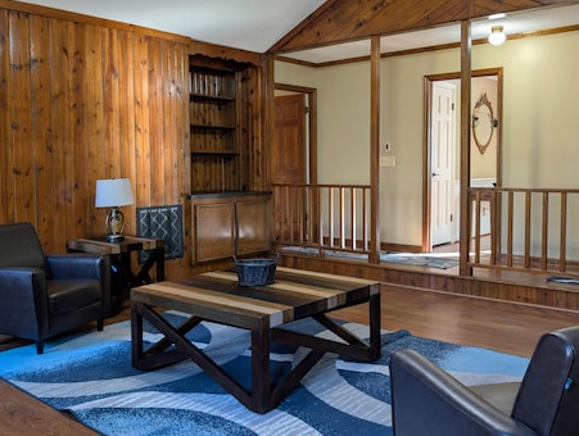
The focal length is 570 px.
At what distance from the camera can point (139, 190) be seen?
545cm

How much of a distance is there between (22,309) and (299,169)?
15.9 ft

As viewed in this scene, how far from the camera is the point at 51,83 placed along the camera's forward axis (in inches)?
184

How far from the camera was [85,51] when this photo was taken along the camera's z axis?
4.90 metres

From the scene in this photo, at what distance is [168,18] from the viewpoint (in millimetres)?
5275

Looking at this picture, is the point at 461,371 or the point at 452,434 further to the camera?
the point at 461,371

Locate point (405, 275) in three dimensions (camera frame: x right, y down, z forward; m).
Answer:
(1.12, 0.55, 5.54)

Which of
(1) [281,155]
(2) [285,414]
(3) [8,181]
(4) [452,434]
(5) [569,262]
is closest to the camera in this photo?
(4) [452,434]

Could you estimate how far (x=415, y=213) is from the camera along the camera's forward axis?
23.3 feet

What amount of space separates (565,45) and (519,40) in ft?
1.57

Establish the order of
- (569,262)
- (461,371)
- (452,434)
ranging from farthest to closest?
(569,262) > (461,371) > (452,434)

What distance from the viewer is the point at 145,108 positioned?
215 inches

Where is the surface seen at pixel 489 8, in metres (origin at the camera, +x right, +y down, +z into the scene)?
(1.70, -1.79, 4.76)

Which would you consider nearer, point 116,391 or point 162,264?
point 116,391

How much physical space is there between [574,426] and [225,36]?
5368 millimetres

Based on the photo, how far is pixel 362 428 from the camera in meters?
2.55

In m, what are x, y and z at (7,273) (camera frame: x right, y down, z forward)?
(-1.79, 0.35, 3.59)

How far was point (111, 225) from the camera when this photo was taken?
4791 millimetres

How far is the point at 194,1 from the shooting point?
5109 mm

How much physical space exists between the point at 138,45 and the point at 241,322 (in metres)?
3.61

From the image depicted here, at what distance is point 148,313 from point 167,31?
3358 mm

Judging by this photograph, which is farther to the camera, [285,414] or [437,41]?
[437,41]

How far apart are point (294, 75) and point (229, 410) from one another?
557 centimetres
